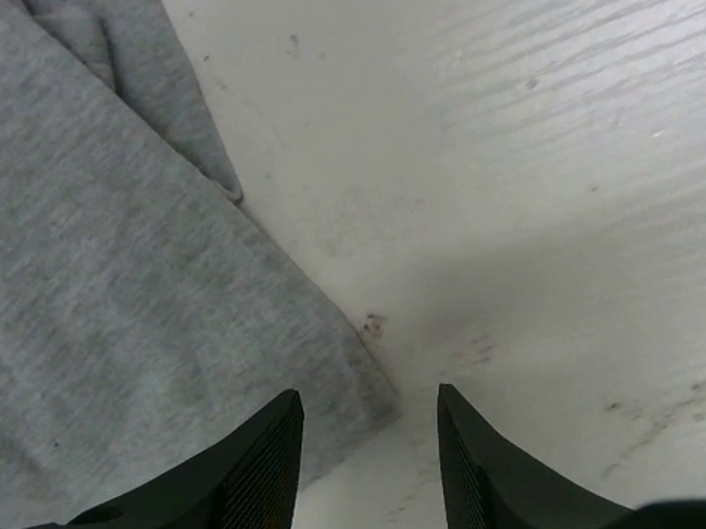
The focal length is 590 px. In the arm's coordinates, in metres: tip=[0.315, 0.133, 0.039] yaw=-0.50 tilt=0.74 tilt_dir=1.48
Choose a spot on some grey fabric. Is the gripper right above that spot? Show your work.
Grey fabric: at (105, 317)
Where the gripper would land: (396, 376)
Gap right in the image ≈ -0.097 m
Gap up in the image ≈ 0.014 m
Image right, in the arm's axes = (cos(yaw), sin(yaw)) = (cos(-0.50), sin(-0.50)) = (0.878, -0.479)
Image up, in the arm's axes = (-sin(yaw), cos(yaw)) = (0.479, 0.878)
Move = gap right · image right + gap up · image up = -0.097 · (0.878, -0.479) + 0.014 · (0.479, 0.878) = (-0.078, 0.059) m
Target = tip + move = (0.315, 0.133) + (-0.078, 0.059) = (0.237, 0.192) m
Distance to move = √((-0.078)² + 0.059²) = 0.098 m
Lined up (within 0.02 m)? 0.098 ≥ 0.02, so no
